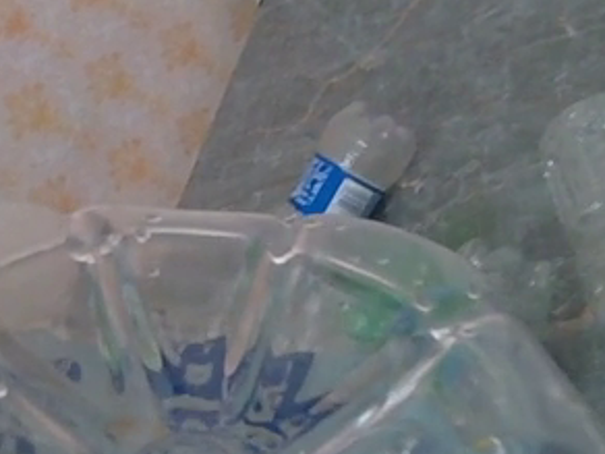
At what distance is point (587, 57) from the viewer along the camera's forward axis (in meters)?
0.53

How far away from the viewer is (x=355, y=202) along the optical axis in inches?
22.44

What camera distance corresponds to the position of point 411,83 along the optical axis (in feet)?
2.08

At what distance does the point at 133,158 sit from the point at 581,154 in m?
0.52

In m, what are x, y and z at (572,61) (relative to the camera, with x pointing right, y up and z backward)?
(0.166, 0.103, -0.537)

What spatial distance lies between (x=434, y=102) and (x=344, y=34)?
0.479 feet

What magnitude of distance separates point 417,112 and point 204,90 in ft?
1.14

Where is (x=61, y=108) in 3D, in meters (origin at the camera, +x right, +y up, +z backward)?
(-0.242, 0.119, -0.789)

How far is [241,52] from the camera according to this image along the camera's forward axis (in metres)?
0.83

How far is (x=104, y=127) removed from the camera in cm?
82.2

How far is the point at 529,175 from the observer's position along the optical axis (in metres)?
0.52

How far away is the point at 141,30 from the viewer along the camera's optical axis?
2.748ft

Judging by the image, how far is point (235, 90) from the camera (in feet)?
2.66

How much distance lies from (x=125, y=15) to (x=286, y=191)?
0.29 meters

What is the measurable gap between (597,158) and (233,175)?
1.280 ft

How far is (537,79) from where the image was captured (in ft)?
1.81

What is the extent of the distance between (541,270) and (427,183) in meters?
0.12

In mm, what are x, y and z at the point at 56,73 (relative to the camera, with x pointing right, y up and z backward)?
(-244, 153, -782)
